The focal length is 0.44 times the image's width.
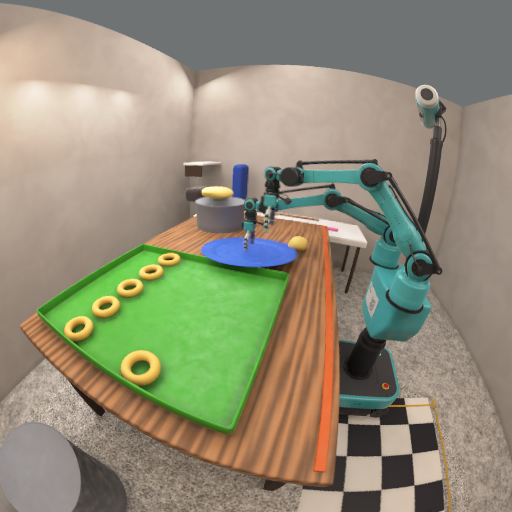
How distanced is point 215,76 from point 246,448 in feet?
11.113

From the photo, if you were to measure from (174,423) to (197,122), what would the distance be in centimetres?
313.3

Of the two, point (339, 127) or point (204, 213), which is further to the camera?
point (339, 127)

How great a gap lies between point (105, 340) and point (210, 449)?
18.86 inches

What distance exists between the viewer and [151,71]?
1.577 m

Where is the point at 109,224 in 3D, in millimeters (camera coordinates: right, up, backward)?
(-1324, 285, -1720)

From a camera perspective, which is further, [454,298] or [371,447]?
[454,298]

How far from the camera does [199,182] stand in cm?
291.6

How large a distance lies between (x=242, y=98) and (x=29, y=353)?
3.367m

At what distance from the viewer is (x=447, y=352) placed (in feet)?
4.649

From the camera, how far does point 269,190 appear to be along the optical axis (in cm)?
94.8

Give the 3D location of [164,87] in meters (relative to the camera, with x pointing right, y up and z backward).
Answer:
(-1.017, 1.873, -1.859)

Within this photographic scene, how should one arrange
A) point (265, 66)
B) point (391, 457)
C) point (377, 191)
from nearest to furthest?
1. point (377, 191)
2. point (391, 457)
3. point (265, 66)

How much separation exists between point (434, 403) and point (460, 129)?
3.051 m

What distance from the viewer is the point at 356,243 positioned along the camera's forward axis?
6.741ft

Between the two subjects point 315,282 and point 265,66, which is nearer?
point 315,282

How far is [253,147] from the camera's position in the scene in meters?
2.554

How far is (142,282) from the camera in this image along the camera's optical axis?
0.920m

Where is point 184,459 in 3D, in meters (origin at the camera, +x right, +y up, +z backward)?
(-0.366, -1.040, -0.772)

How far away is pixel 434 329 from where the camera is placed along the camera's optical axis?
172.4cm

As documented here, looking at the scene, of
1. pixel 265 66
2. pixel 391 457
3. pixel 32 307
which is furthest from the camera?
pixel 265 66

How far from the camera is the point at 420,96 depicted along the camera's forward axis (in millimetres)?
478

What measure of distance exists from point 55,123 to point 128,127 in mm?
787
